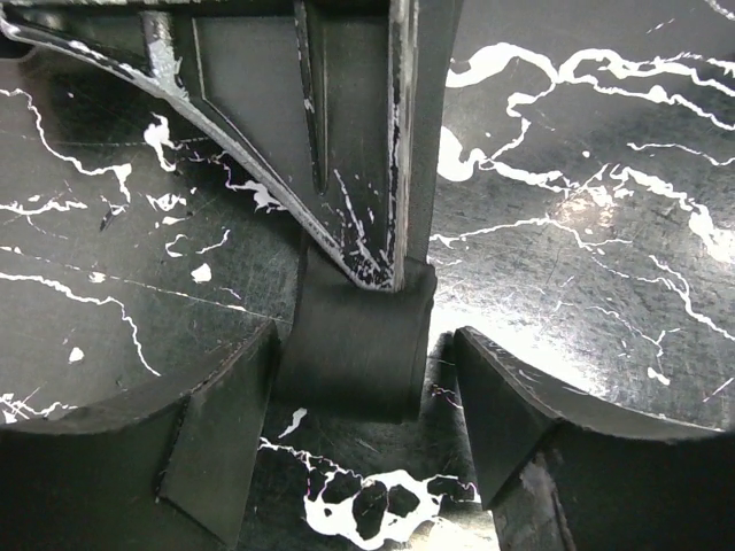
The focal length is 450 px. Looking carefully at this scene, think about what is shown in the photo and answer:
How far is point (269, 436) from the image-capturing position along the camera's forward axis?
147 millimetres

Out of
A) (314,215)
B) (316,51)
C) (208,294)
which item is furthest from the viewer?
(208,294)

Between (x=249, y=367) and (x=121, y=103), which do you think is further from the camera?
(x=121, y=103)

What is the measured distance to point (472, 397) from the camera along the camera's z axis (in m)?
0.13

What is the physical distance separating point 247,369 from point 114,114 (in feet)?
0.38

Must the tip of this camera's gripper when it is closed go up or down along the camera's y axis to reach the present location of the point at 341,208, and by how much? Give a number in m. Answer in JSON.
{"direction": "up", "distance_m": 0.040}

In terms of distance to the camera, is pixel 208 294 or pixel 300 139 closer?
pixel 300 139

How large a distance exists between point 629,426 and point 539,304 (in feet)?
0.30

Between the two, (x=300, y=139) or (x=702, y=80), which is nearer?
(x=300, y=139)

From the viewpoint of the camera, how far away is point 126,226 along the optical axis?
0.16m

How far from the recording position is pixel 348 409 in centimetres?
13.8

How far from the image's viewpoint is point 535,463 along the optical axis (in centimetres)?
8.2

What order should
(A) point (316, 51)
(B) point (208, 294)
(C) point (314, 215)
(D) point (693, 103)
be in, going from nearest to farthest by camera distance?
(A) point (316, 51), (C) point (314, 215), (B) point (208, 294), (D) point (693, 103)

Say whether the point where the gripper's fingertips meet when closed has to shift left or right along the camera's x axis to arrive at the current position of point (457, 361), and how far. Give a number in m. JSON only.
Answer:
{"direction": "right", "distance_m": 0.031}

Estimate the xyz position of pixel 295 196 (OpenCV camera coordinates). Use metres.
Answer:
(-0.021, -0.024, 0.129)

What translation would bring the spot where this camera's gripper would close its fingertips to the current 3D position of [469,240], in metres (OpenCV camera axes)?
(0.039, -0.034, 0.016)

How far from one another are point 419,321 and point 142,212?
0.11m

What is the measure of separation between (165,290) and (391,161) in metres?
0.09

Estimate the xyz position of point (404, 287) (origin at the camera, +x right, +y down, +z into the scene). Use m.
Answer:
(0.011, 0.002, 0.141)

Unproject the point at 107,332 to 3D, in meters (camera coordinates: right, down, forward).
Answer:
(-0.089, 0.018, 0.151)

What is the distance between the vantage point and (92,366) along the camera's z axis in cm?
14.8

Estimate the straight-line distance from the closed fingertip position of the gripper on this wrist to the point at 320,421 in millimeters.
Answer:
32

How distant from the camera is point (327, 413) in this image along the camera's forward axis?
0.472 ft

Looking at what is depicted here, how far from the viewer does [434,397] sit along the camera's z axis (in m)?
0.15

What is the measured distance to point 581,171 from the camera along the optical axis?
0.17 metres

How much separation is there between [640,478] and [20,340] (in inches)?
6.99

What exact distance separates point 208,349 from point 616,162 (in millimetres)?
169
